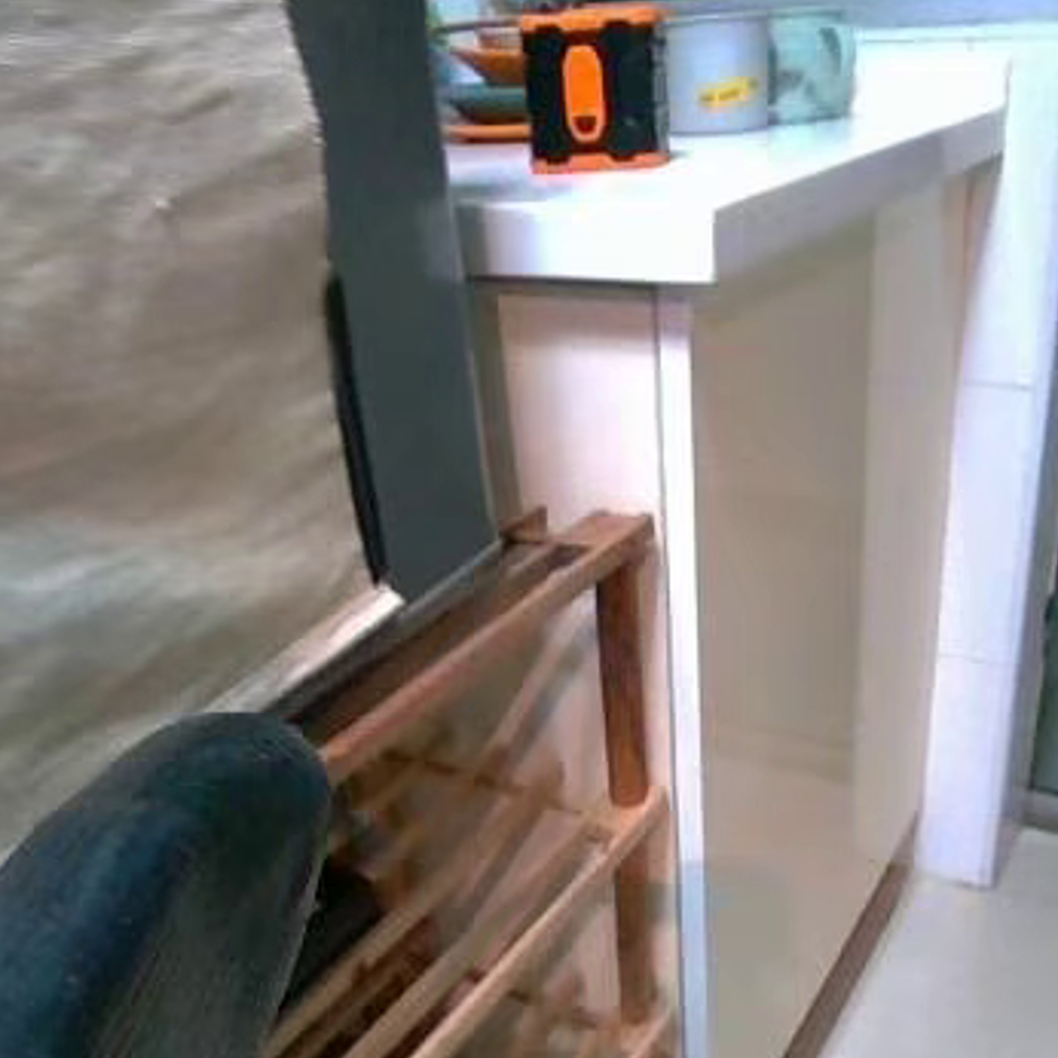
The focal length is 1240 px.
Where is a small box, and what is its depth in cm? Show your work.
Pixel: (597, 84)
Endpoints: (527, 90), (664, 84)
Apparent span = √((664 − 527)² + (90 − 84)²) = 137 px
Actual span ≈ 7.9 cm
Depth = focal length × actual span ÷ apparent span = 1240 × 7.9 ÷ 137 = 71.5 cm
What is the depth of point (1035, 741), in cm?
131.0
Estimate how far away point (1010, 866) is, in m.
1.234
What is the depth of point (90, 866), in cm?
7.0
